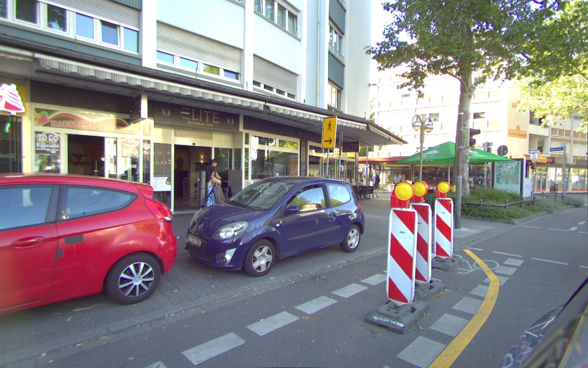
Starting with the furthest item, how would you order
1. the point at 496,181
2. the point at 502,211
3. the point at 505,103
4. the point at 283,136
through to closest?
1. the point at 505,103
2. the point at 496,181
3. the point at 283,136
4. the point at 502,211

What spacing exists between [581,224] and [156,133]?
1404 cm

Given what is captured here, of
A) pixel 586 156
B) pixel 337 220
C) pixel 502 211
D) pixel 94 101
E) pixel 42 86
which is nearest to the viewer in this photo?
pixel 337 220

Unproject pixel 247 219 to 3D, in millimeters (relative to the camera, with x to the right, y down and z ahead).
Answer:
(-645, 556, 4566)

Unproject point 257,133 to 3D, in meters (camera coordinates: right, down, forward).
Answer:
(-1.25, -1.73, 11.75)

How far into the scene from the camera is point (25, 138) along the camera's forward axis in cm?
722

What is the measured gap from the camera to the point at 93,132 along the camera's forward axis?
26.7 ft

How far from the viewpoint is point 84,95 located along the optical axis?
793 cm

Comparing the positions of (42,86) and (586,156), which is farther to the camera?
(586,156)

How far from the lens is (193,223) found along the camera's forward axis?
196 inches

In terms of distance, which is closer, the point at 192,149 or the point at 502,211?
the point at 502,211

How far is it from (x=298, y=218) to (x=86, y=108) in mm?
6637

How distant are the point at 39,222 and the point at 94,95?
21.0ft

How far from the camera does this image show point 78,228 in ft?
10.3

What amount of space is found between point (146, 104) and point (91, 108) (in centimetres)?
169

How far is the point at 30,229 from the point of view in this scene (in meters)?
2.91

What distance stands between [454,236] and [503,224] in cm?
333

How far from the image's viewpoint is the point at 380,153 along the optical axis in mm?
35105

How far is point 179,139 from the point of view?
10.4 m

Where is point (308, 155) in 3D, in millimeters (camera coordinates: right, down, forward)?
(883, -1143, 14758)

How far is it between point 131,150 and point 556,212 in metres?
16.8

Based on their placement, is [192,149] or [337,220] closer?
[337,220]

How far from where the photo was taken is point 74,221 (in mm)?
3159
